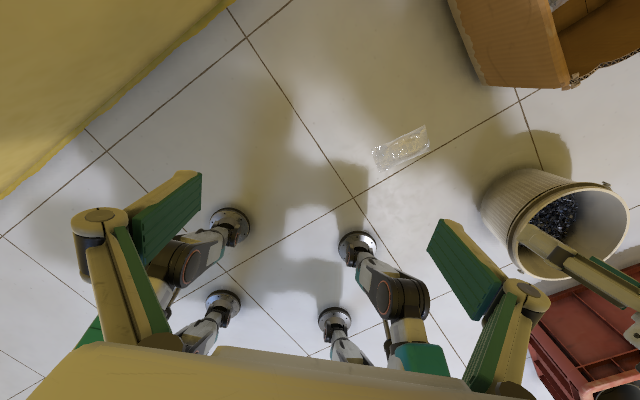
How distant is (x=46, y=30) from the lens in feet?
0.991

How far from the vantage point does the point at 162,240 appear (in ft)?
0.422

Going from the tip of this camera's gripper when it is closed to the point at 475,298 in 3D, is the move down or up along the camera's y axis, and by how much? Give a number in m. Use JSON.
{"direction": "down", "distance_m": 0.038}

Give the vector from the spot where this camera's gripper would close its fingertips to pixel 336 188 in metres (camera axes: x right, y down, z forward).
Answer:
(0.038, -0.035, 0.486)

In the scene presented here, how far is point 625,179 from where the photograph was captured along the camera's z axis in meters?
0.651

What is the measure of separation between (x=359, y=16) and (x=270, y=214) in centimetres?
45.6

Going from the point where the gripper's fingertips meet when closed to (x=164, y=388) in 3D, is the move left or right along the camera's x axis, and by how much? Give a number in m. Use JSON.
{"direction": "left", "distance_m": 0.024}

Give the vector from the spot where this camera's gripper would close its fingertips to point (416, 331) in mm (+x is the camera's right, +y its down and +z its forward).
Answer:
(137, 179, 225)

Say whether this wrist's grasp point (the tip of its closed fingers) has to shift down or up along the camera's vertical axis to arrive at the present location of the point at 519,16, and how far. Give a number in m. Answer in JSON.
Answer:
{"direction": "up", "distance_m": 0.250}

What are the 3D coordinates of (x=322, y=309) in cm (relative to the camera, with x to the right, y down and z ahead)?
(0.7, 32.0, 81.5)

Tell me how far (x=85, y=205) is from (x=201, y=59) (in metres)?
0.461

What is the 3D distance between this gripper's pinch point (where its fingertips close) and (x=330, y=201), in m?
0.501

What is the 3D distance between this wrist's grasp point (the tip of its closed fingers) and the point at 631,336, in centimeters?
29.1

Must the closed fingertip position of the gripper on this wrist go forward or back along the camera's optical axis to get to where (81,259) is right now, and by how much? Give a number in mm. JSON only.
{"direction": "back", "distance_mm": 70}

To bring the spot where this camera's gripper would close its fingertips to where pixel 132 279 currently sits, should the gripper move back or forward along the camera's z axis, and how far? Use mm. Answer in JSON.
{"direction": "back", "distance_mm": 91}

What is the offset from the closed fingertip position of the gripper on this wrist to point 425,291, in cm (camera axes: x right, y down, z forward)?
(16.4, 13.4, 26.2)

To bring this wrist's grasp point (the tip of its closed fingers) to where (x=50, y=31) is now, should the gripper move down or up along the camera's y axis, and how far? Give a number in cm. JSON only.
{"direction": "up", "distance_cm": 19.4}

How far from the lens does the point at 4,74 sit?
320 mm

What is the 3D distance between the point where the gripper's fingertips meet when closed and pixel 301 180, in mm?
483

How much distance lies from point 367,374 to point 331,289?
76.0cm
